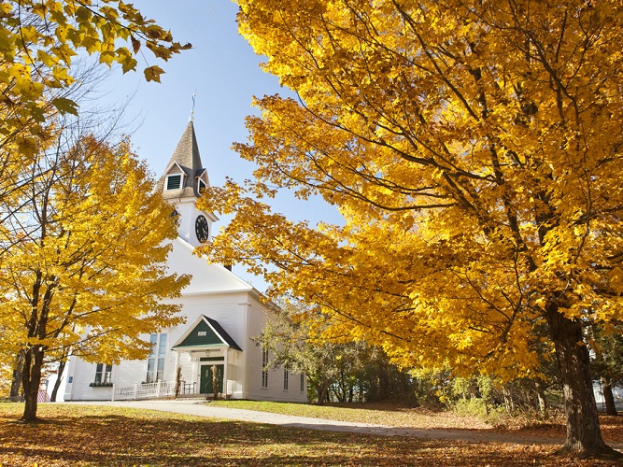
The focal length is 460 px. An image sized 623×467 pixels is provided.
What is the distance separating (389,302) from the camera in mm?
6567

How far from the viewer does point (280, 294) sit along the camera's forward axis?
22.0 feet

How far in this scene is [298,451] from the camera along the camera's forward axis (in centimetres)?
903

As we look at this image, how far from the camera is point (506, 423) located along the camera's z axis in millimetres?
15260

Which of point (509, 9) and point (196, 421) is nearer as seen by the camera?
point (509, 9)

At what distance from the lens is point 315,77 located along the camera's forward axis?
6016 mm

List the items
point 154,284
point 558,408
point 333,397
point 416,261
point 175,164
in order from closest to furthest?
1. point 416,261
2. point 154,284
3. point 558,408
4. point 175,164
5. point 333,397

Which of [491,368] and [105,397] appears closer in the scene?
[491,368]

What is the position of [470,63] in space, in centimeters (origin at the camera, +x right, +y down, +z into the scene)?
(197, -210, 569)

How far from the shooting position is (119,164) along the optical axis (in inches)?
491

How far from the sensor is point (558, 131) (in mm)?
5238

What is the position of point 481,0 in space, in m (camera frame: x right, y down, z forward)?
(1.75, -2.40, 4.72)

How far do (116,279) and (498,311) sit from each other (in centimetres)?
888

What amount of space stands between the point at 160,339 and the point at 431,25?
2423 centimetres

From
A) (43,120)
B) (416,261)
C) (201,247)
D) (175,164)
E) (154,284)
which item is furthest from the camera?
(175,164)

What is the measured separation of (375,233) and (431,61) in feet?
8.91

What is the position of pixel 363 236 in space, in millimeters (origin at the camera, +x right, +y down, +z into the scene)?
(844, 53, 7434)

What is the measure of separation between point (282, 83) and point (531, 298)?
4.71 metres

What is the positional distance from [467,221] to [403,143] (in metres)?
1.46

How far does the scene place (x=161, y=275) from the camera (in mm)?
13892

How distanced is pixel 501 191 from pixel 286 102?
3.17m

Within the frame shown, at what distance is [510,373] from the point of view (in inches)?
265
